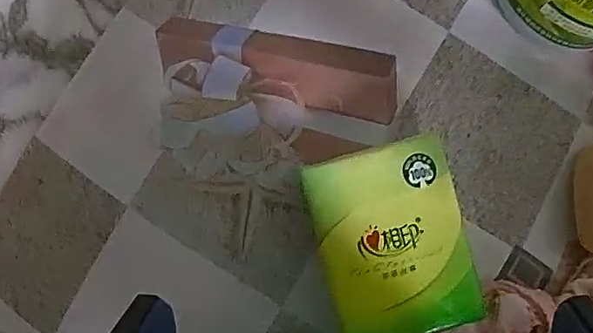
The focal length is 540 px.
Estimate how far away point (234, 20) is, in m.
0.20
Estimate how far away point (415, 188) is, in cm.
16.5
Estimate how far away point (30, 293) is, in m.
0.17
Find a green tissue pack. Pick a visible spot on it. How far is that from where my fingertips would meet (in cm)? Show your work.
Where the fingertips would meet: pixel (358, 296), depth ≈ 13.1 cm
Green tissue pack: pixel (394, 244), depth ≈ 16.3 cm
Ahead = object depth - fingertip depth = 16.3 - 13.1 = 3.2 cm
Right of the fingertips ≈ 1.1 cm
Down from the fingertips ≈ -0.8 cm
Total distance = √(ahead² + right² + down²) = √(3.2² + 1.1² + (-0.8)²) = 3.5 cm
